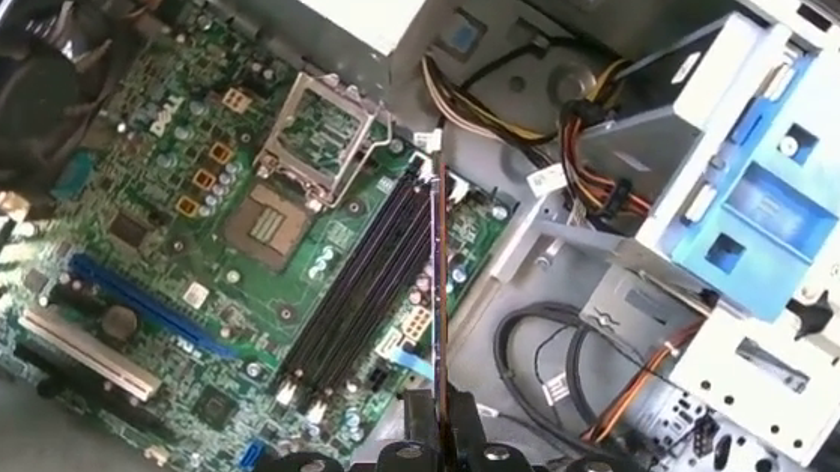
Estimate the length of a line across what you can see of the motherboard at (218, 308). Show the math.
Actual span ≈ 24.8 cm
Endpoints: (137, 447), (348, 88)
Span in pixels = sqrt((348 - 137)^2 + (447 - 88)^2) = 416 px
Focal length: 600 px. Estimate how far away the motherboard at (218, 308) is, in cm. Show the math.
Distance = focal length * actual span / span in pixels = 600 * 24.8 / 416 = 35.8 cm
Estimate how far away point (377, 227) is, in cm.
34.3
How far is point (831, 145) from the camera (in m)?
0.20
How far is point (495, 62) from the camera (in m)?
0.35
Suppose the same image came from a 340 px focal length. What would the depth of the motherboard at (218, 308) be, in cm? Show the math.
Distance = focal length * actual span / span in pixels = 340 * 24.8 / 416 = 20.3 cm
